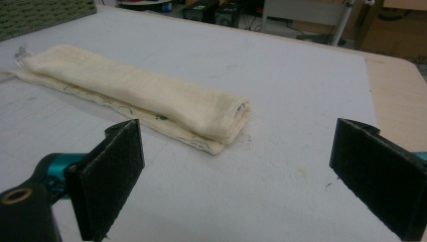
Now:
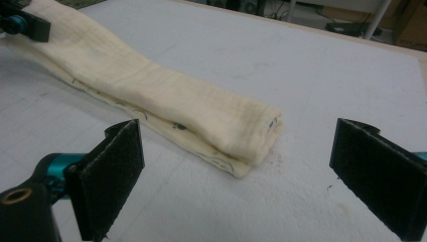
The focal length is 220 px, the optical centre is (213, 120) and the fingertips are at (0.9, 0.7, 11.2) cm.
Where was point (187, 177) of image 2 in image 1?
[170, 158]
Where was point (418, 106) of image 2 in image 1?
[363, 94]
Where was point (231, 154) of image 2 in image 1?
[206, 136]
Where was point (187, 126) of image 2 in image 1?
[168, 116]
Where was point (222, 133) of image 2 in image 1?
[198, 119]
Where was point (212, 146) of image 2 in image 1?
[191, 131]
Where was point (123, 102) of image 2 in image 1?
[110, 99]
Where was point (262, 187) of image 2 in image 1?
[234, 161]
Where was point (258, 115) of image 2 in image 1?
[228, 102]
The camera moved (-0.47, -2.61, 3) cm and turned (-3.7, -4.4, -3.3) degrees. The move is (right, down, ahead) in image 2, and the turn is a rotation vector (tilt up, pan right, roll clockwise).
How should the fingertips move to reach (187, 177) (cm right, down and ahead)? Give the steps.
Match in image 1: (170, 158)
Lens distortion: small
Corrected for the turn = (170, 158) rotated by (3.7, 4.4, 3.3) degrees = (186, 141)
Shift in y = 141 - 177 = -36 px
Pixels from centre = 141 - 120 = 21 px
Depth = (focal length * move down - pixels from centre * move ahead) / shift = (220 * (-2.61) - 21 * 3) / (-36) = (-574.2 - 63) / (-36) = -637.2 / (-36) = 17.7 cm
Right of the camera = (x - centre x) * depth / focal length = (187 - 213) * 17.7 / 220 = -2.1 cm
Down from the camera = (y - centre y) * depth / focal length = (177 - 120) * 17.7 / 220 = 4.6 cm
From the fingertips = (right, down, depth) - fingertips = (-2.1, 4.6, 17.7) - (0.9, 0.7, 11.2) = (-3.0, 3.9, 6.5) cm
If I closed now, would that point be between the fingertips? no
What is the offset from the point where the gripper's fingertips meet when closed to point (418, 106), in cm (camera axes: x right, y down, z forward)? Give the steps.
Match in image 1: (363, 94)
Lens distortion: small
Corrected for the turn = (363, 94) rotated by (3.7, 4.4, 3.3) degrees = (392, 87)
Shift in x = 392 - 418 = -26 px
Pixels from centre = 392 - 213 = 179 px
Depth = (focal length * move right - pixels from centre * move ahead) / shift = (220 * (-0.47) - 179 * 3) / (-26) = (-103.4 - 537) / (-26) = -640.4 / (-26) = 24.6 cm
Right of the camera ~ 23.2 cm
Down from the camera ~ -1.6 cm
From the fingertips = (right, down, depth) - fingertips = (23.2, -1.6, 24.6) - (0.9, 0.7, 11.2) = (22.3, -2.3, 13.4) cm
If I closed now, would that point be between the fingertips? no
